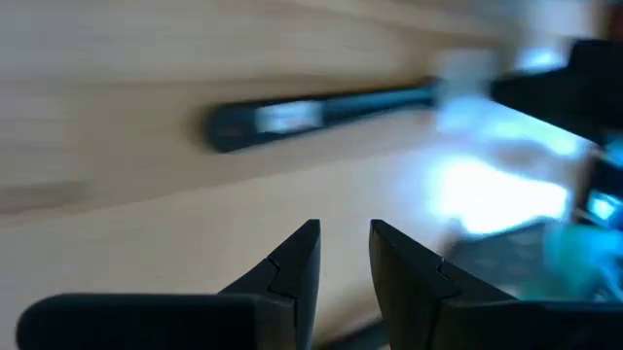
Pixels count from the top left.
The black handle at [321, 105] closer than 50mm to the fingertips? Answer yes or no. no
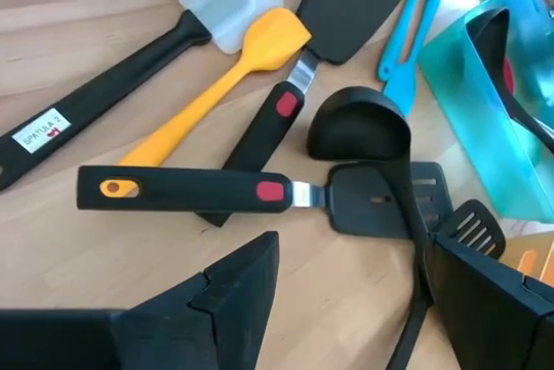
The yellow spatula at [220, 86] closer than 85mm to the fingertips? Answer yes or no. no
